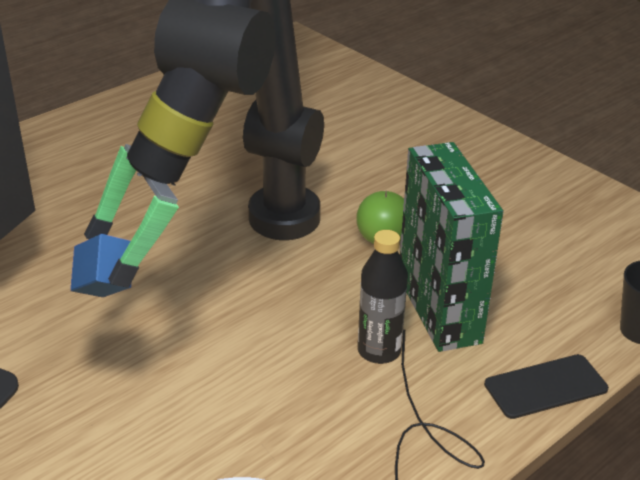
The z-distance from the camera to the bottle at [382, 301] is 1.22 m.
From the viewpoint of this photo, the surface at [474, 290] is 1.25 m away.
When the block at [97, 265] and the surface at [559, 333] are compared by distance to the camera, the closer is the block at [97, 265].
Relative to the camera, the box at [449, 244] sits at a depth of 1.20 m.
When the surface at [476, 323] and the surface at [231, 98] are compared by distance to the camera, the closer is the surface at [476, 323].
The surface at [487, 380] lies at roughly 1.25 m from the camera.
